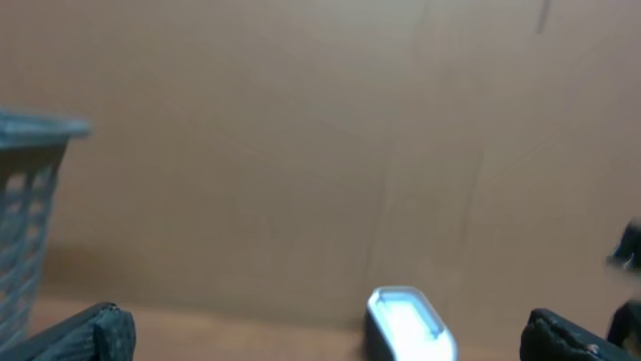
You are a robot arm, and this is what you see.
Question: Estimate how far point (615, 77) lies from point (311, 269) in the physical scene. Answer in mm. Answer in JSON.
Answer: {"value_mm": 571}

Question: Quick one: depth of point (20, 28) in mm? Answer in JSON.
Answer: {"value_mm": 590}

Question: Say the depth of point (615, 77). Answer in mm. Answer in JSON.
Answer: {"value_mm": 639}

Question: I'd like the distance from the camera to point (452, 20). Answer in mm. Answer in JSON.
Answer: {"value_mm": 615}

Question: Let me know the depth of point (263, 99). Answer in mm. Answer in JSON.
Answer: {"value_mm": 617}

